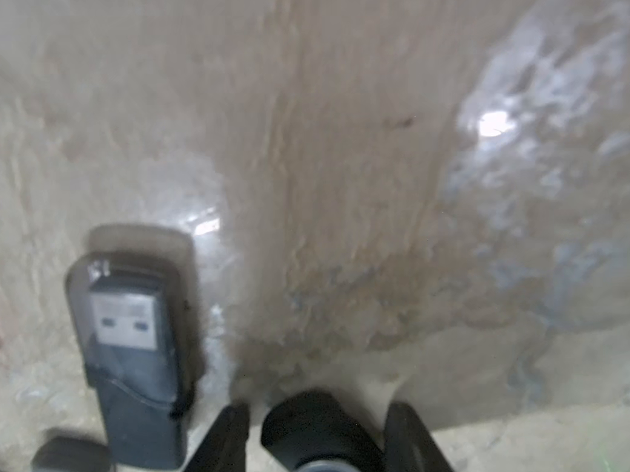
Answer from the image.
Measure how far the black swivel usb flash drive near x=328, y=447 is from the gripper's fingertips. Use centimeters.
0.5 centimeters

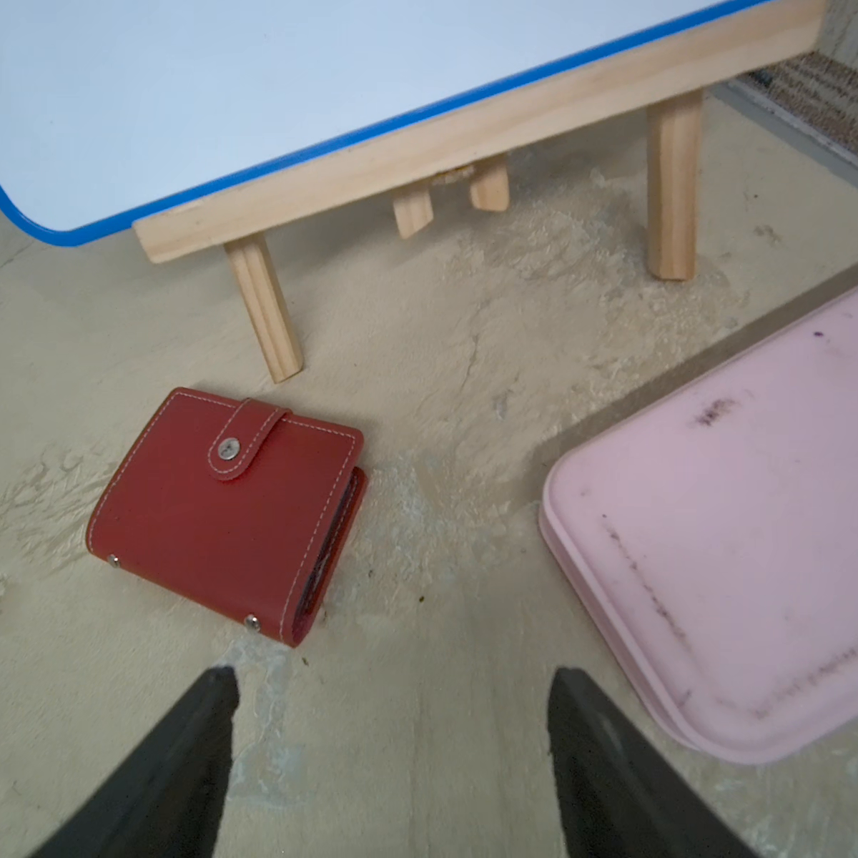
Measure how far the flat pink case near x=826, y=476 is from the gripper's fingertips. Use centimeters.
13.9 centimeters

